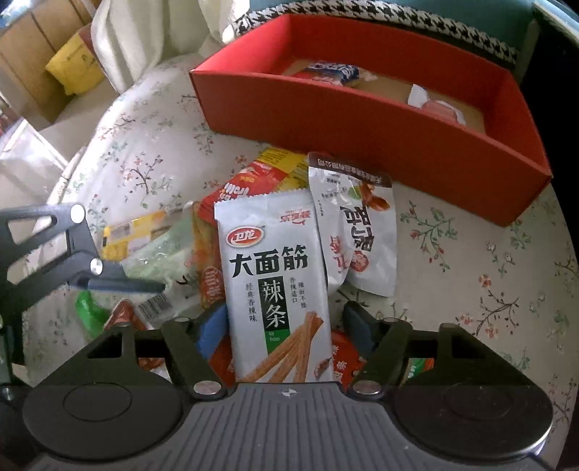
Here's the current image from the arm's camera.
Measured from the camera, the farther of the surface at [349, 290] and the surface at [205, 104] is the surface at [205, 104].
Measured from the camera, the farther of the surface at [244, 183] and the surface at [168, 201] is the surface at [168, 201].
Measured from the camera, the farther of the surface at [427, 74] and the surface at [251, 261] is the surface at [427, 74].
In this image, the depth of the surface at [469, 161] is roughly 14.4 cm.
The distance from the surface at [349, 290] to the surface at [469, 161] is 11.9 cm.
